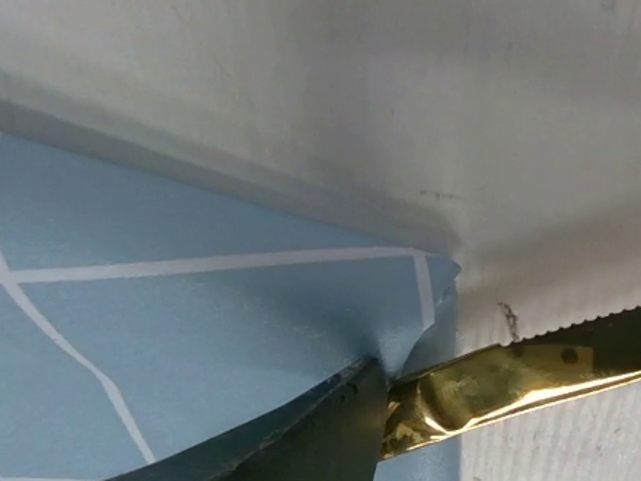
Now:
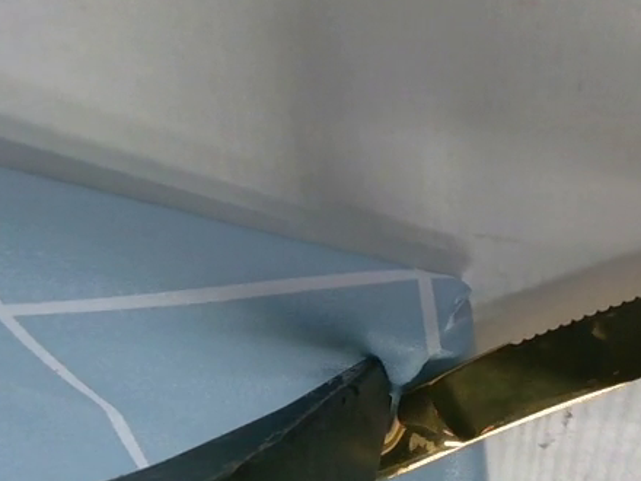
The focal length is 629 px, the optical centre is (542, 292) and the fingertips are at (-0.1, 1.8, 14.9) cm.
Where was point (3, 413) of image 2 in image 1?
out of view
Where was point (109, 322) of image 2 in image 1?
[111, 292]
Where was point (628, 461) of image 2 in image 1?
[576, 418]
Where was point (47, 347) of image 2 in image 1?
[47, 316]
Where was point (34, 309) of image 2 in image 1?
[39, 276]
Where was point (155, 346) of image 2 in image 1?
[154, 317]
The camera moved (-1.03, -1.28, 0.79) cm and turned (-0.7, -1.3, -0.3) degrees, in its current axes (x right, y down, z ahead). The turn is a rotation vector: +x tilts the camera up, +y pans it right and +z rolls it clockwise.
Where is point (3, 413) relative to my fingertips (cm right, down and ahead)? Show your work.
Same point in image 1: out of view, so can't triangulate
Depth by eye ≈ 15.2 cm
Right of the camera ≈ -13.2 cm
Down from the camera ≈ 2.9 cm
From the fingertips = (right, down, depth) - fingertips = (-13.2, 2.9, 15.2) - (-0.1, 1.8, 14.9) = (-13.1, 1.1, 0.3) cm
Is that point where the fingertips would close? no
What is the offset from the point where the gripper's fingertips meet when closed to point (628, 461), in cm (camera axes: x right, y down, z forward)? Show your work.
Same point in image 1: (576, 418)
Lens distortion: small
Without the rotation = (576, 418) rotated by (0.7, 1.3, 0.3) degrees = (590, 410)
Shift in y = 410 - 461 = -51 px
Pixels from centre = 410 - 292 = 118 px
Depth = (focal length * move down - pixels from centre * move ahead) / shift = (629 * (-1.28) - 118 * 0.79) / (-51) = (-805.12 - 93.22) / (-51) = -898.34 / (-51) = 17.6 cm
Right of the camera = (x - centre x) * depth / focal length = (628 - 542) * 17.6 / 629 = 2.4 cm
Down from the camera = (y - centre y) * depth / focal length = (461 - 292) * 17.6 / 629 = 4.7 cm
From the fingertips = (right, down, depth) - fingertips = (2.4, 4.7, 17.6) - (-0.1, 1.8, 14.9) = (2.5, 2.9, 2.7) cm
Is that point where the fingertips would close? no
